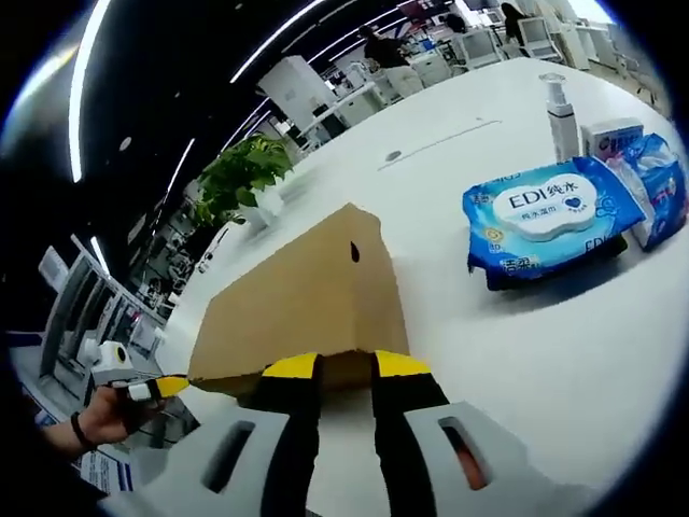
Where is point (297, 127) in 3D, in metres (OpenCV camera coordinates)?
(-1.196, -3.166, 4.954)

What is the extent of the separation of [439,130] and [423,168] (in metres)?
0.147

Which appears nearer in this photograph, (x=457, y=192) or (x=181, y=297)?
(x=457, y=192)

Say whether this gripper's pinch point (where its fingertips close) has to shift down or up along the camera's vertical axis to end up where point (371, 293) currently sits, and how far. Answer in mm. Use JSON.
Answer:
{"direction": "up", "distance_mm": 28}

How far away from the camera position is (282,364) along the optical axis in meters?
0.094

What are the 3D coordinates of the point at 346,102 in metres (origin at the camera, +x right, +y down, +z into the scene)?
(0.007, -2.045, 2.574)

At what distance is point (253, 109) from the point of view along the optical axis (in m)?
4.797

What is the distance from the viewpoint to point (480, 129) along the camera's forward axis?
0.321 meters

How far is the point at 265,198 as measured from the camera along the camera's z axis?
2.251ft

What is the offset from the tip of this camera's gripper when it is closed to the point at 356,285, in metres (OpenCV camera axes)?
(-0.004, -0.035, 0.016)

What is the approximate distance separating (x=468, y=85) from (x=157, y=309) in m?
5.959

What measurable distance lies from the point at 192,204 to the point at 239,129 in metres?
2.426

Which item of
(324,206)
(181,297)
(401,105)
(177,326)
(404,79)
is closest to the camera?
(324,206)

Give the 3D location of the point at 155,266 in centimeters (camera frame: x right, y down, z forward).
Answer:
(-479.0, 30.6, 423.5)

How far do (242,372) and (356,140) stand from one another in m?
0.773

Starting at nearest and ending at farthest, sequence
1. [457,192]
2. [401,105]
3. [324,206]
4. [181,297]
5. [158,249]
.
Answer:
[457,192]
[324,206]
[401,105]
[181,297]
[158,249]

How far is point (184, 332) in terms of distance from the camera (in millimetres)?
704

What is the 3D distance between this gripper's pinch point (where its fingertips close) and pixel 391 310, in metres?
0.051

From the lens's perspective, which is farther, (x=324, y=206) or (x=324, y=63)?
(x=324, y=63)

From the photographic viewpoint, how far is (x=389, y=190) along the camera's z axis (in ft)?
1.261

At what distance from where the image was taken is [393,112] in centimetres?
71.6

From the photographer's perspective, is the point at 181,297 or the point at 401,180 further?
the point at 181,297

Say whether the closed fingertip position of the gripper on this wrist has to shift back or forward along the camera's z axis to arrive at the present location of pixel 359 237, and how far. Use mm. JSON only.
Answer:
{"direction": "forward", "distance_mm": 56}

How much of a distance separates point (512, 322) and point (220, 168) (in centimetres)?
70.4

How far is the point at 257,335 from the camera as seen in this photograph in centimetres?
17.3

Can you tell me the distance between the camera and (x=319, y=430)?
0.179 meters

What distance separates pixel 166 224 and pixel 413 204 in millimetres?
6597
